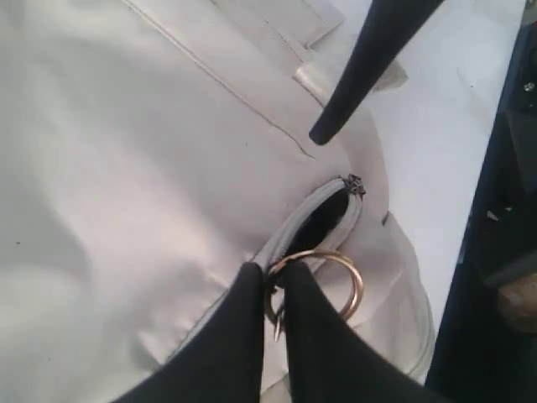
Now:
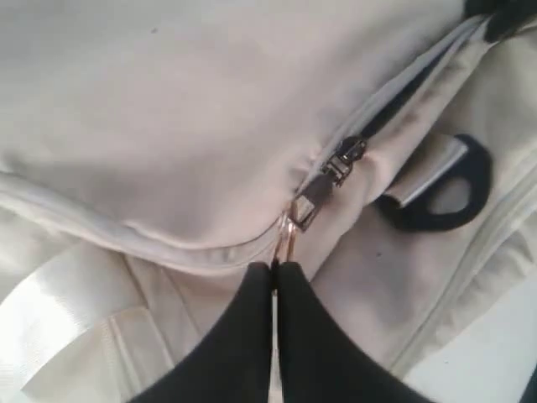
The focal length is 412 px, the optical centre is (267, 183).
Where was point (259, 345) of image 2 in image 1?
on the gripper
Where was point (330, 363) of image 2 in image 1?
on the gripper
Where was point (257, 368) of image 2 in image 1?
on the gripper
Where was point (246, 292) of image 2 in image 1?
on the gripper
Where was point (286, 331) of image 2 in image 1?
on the gripper
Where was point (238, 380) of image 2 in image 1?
on the gripper
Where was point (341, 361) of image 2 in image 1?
on the gripper
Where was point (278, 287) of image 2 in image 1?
on the gripper
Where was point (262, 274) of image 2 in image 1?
on the gripper
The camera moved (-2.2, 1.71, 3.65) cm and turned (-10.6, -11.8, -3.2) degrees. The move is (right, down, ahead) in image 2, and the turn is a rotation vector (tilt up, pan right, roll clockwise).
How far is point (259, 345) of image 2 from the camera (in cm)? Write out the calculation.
Same point in image 1: it moves with the camera, so can't triangulate
Depth by eye ≈ 7.7 cm
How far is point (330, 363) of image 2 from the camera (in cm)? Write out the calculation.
Same point in image 1: it moves with the camera, so can't triangulate
Depth by eye ≈ 6.9 cm
